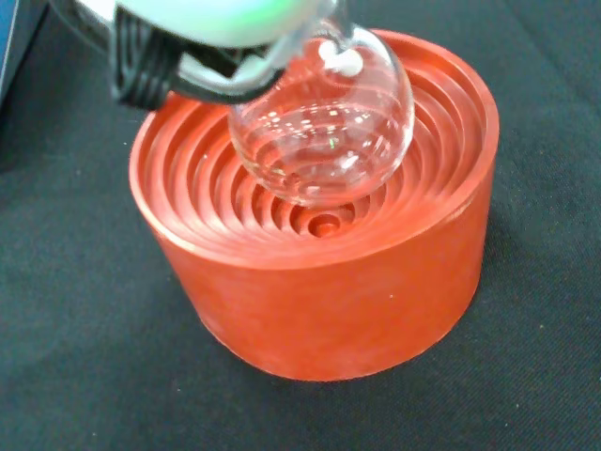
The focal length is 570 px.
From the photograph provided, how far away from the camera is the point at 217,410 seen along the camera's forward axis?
0.154 metres

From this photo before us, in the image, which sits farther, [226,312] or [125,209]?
[125,209]

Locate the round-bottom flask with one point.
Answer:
(324, 127)

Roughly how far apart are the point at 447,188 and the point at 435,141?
2.6 centimetres

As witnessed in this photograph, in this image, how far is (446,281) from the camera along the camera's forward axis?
14.1 cm

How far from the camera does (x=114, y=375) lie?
16.6 centimetres

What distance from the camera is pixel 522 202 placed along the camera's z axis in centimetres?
18.7

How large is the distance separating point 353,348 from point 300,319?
1.9cm

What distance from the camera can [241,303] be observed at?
0.438ft

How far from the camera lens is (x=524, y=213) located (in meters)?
0.184

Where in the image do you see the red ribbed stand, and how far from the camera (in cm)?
(319, 272), 12.0 cm

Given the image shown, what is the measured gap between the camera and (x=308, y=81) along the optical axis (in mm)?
137

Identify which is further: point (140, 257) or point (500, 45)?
point (500, 45)

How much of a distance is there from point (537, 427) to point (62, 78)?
0.842ft

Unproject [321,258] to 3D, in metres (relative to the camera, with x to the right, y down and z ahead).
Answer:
(0.004, 0.007, 0.120)

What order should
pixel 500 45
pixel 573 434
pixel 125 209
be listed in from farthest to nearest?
pixel 500 45 > pixel 125 209 > pixel 573 434

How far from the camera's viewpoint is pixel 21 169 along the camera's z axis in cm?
23.9

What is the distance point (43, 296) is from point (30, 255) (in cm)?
2.2

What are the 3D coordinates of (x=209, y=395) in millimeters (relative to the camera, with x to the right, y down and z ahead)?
(-25, 46, 157)
